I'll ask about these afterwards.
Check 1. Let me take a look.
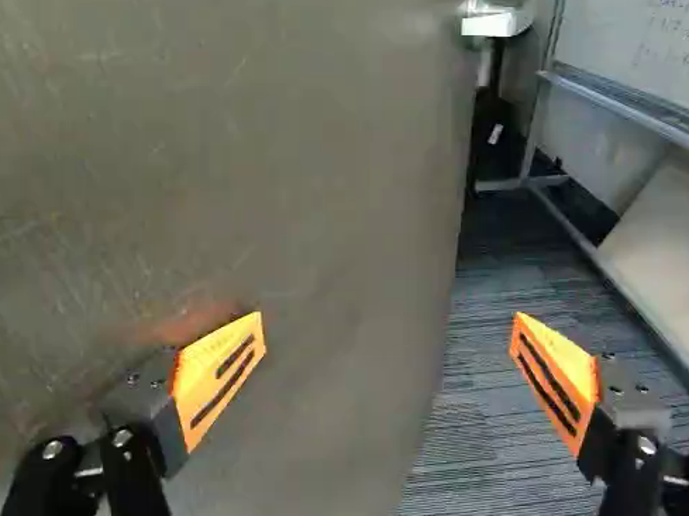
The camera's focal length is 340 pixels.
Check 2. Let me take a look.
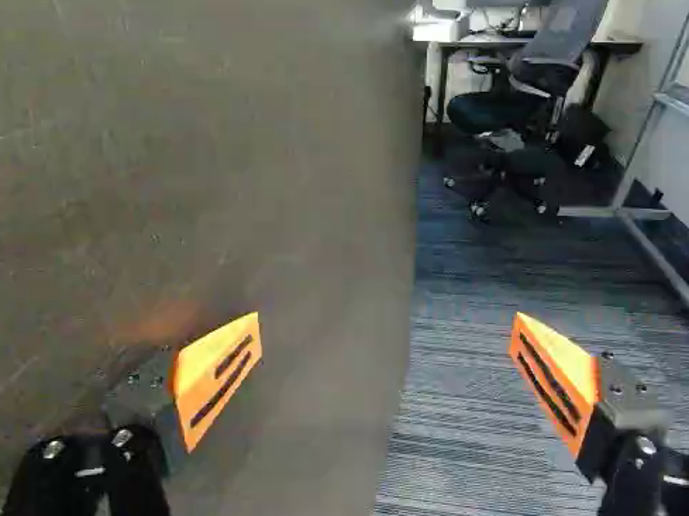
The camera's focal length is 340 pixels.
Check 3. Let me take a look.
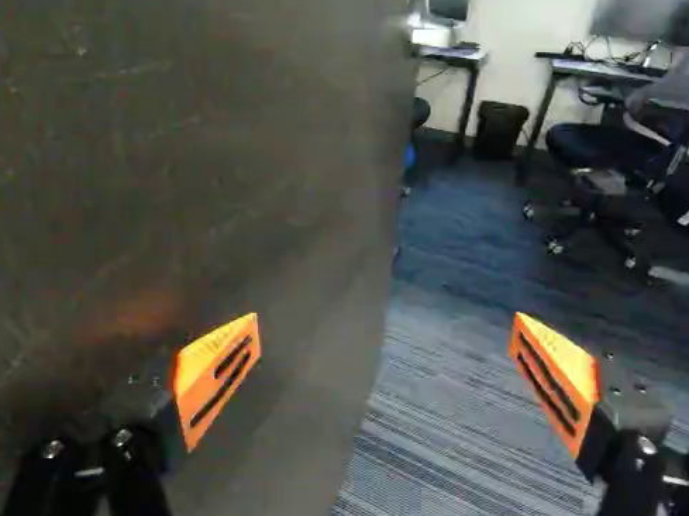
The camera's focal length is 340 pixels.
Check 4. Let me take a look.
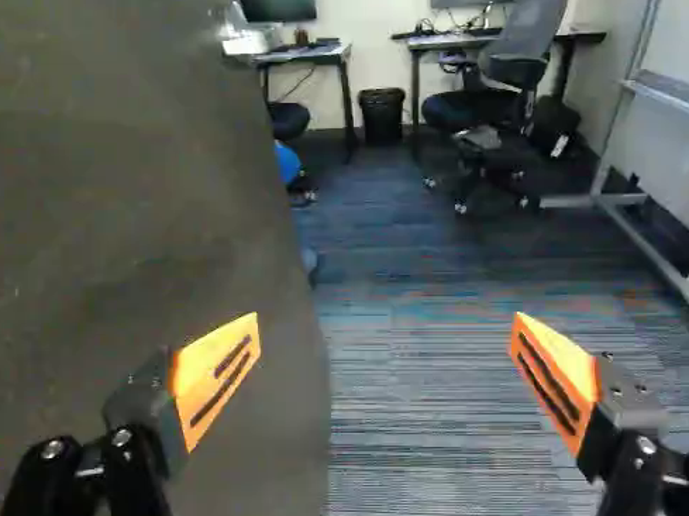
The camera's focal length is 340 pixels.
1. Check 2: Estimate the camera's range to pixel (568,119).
2.360 m.
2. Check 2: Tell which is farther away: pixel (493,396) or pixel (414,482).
Pixel (493,396).
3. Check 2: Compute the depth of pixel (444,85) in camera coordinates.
2.568 m.
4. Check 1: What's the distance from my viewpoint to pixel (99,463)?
0.111 m.
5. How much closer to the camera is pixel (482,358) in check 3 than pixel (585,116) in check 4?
0.980 m.
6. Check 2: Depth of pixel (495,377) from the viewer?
1.098 m.
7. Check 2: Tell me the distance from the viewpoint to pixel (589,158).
2.210 m.
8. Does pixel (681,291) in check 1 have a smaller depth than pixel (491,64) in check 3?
Yep.
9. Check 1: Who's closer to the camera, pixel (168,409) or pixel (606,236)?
Pixel (168,409).
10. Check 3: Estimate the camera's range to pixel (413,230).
1.825 m.
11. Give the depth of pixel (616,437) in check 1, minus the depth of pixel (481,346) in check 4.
-1.080 m.
